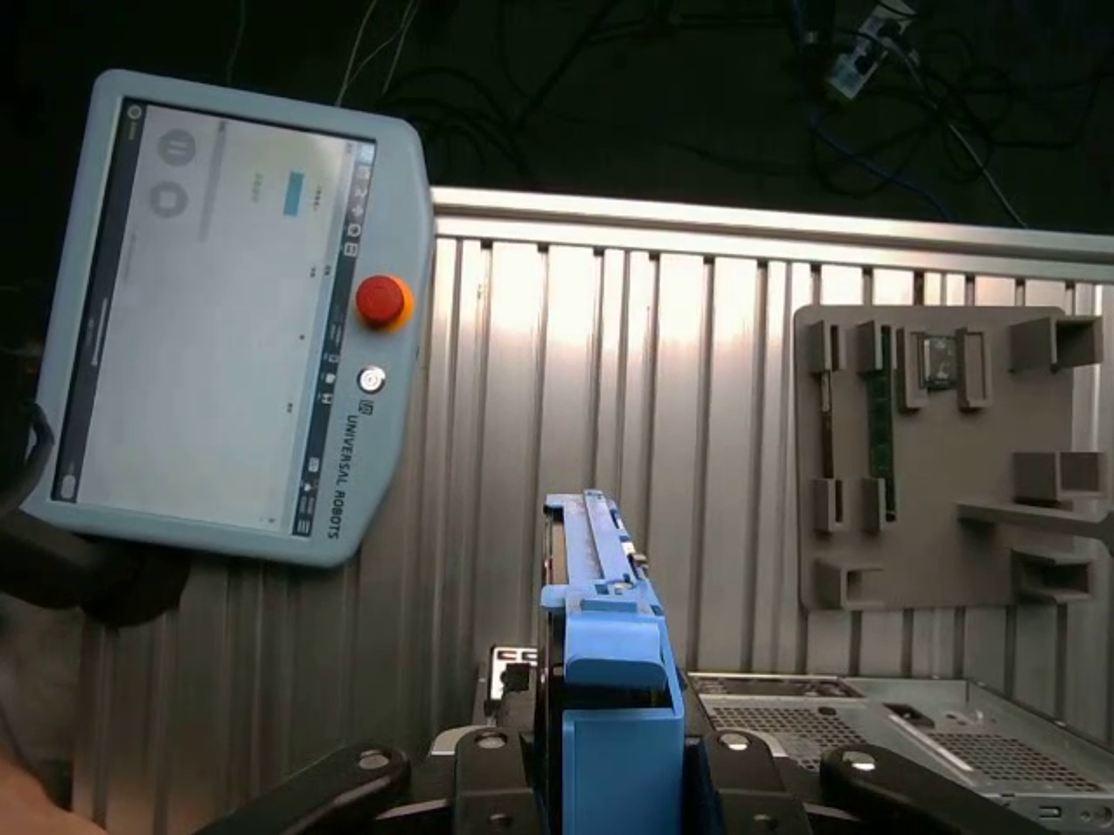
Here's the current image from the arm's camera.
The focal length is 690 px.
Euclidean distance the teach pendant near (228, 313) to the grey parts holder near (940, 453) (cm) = 50
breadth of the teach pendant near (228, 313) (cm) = 23
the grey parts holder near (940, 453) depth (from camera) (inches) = 19
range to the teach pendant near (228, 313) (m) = 0.44
